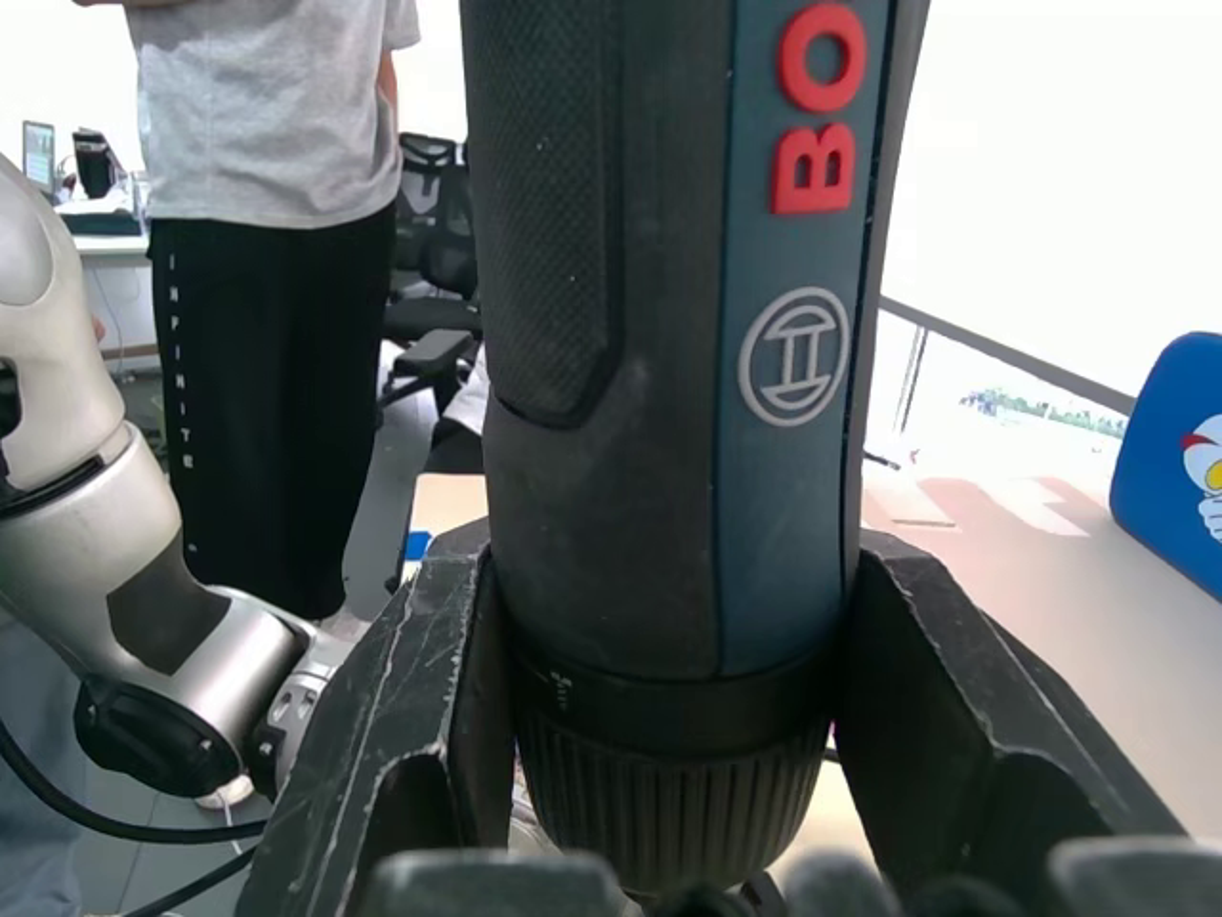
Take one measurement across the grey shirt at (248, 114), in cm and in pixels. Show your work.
Actual size ≈ 29.6 cm
Opposite edges: (140, 114), (392, 114)
Size in pixels = 392 - 140 = 252 px
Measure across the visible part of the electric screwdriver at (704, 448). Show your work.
Actual size ≈ 3.4 cm
Opposite edges: (485, 448), (862, 448)
Size in pixels = 862 - 485 = 377 px
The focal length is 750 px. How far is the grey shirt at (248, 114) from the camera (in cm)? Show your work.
Distance from the camera = focal length * actual size / size in pixels = 750 * 29.6 / 252 = 88.1 cm
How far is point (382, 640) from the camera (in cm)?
6.5
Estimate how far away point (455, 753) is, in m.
0.058
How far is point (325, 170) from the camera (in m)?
0.933
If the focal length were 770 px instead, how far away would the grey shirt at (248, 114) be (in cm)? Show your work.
Distance from the camera = focal length * actual size / size in pixels = 770 * 29.6 / 252 = 90.4 cm
